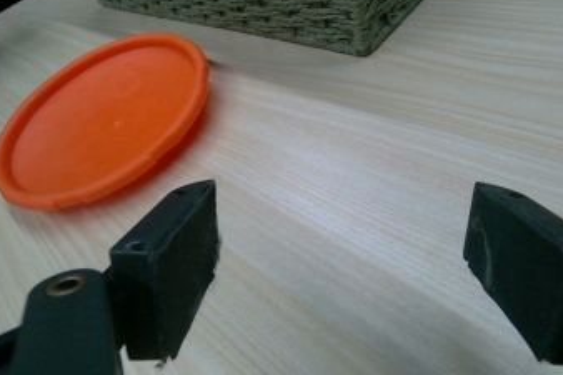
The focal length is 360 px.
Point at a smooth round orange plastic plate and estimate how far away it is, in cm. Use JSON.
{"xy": [92, 129], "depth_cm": 25.0}
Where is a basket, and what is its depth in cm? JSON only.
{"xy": [337, 12], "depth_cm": 21.6}
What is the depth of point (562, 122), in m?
0.161
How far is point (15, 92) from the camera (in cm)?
34.1
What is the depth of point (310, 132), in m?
0.199
